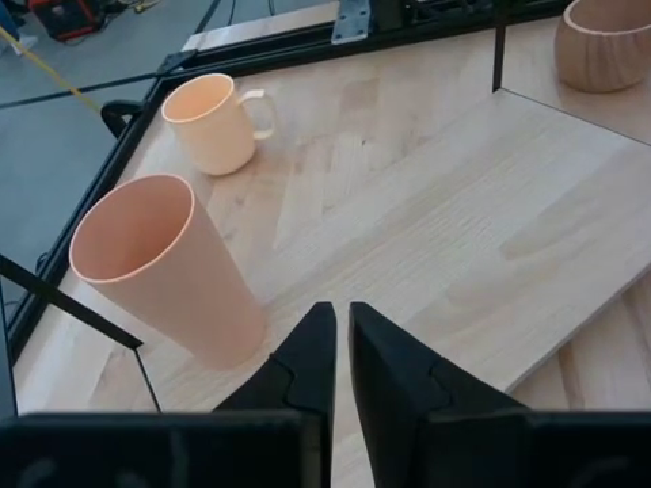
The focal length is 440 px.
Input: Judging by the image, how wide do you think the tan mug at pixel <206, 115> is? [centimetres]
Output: For the tan mug at pixel <206, 115>, the width is 10.6 cm.
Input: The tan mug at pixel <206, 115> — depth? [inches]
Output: The range from the camera to the tan mug at pixel <206, 115> is 17.9 in.
